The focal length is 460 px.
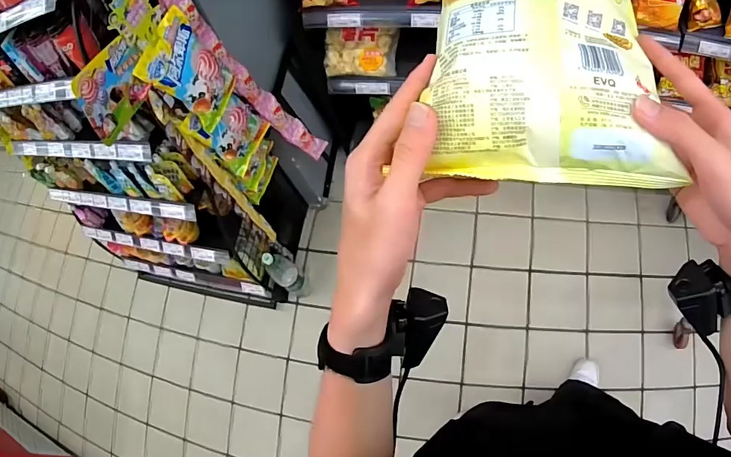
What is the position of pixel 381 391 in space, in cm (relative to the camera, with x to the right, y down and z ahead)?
(0.8, 13.6, 36.6)

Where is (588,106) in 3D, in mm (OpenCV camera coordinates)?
(124, -69, 229)

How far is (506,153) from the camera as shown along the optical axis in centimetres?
25.8

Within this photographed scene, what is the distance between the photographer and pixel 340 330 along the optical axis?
31.0 cm

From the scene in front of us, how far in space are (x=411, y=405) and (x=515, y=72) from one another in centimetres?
134.1

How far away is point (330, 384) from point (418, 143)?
0.20 meters

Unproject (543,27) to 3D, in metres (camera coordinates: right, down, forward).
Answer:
(0.102, -0.122, 0.240)

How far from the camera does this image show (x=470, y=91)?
25.2cm

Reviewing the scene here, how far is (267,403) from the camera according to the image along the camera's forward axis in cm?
157.6

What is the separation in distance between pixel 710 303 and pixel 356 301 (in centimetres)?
24.5

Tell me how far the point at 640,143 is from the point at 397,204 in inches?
5.80

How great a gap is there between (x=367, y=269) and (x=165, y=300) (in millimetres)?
1708

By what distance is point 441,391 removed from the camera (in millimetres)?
1421

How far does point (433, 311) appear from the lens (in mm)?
346

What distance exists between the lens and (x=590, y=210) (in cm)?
150.8

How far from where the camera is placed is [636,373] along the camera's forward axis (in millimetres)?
1277

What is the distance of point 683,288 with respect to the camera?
0.26 meters
